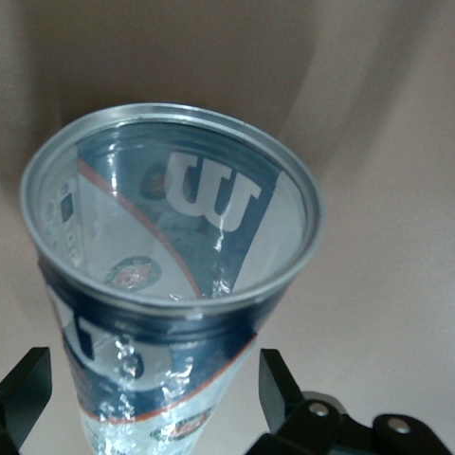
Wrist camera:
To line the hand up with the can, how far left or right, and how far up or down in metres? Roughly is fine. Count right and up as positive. +0.01, +0.07
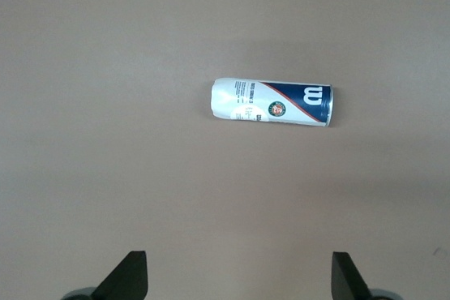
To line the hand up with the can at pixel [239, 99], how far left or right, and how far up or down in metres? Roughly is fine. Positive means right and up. -0.02, +0.12
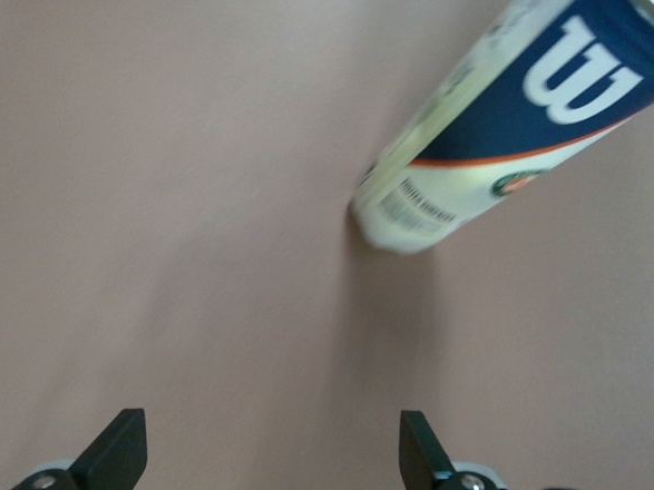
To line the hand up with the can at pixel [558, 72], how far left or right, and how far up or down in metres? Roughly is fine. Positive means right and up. +0.11, +0.14
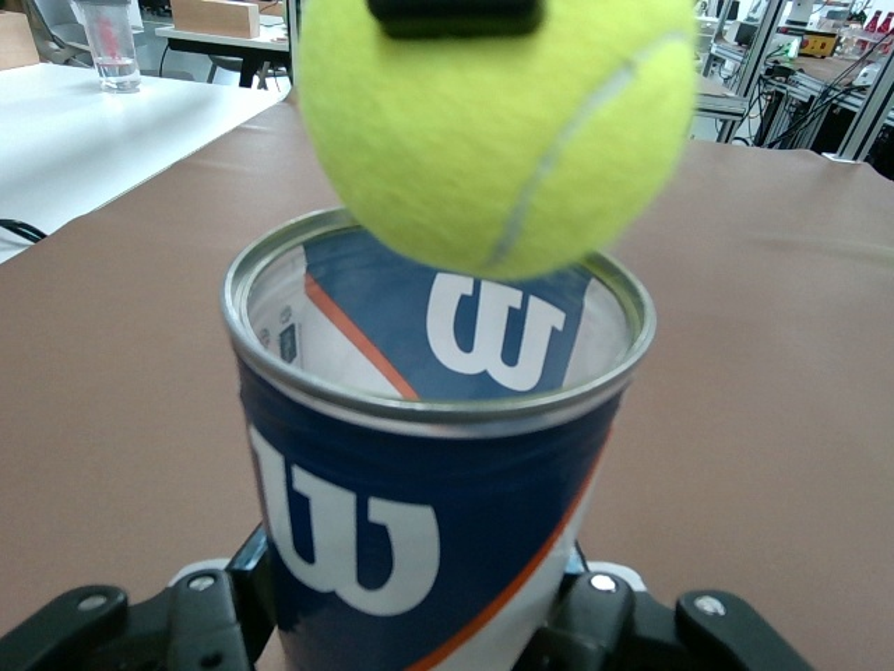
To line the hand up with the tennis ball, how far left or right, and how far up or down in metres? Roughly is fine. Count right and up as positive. +0.02, +0.10
